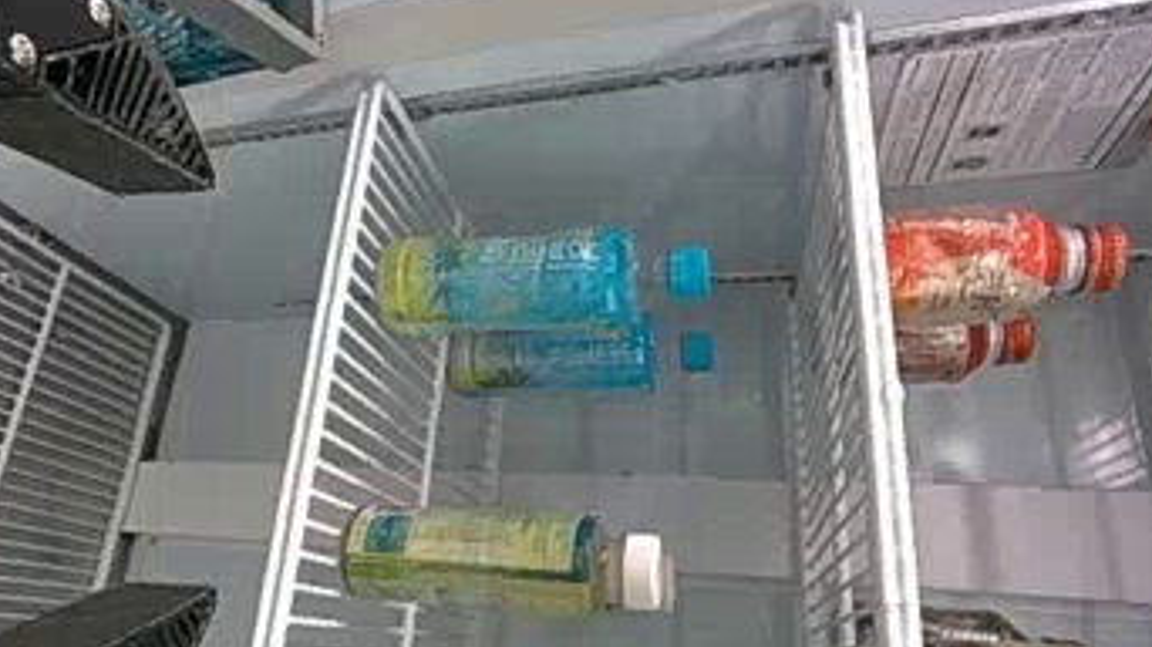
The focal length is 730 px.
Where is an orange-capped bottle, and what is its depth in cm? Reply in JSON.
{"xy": [985, 261], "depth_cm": 38.4}
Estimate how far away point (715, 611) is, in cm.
62.7
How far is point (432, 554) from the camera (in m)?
0.418
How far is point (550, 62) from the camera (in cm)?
46.7
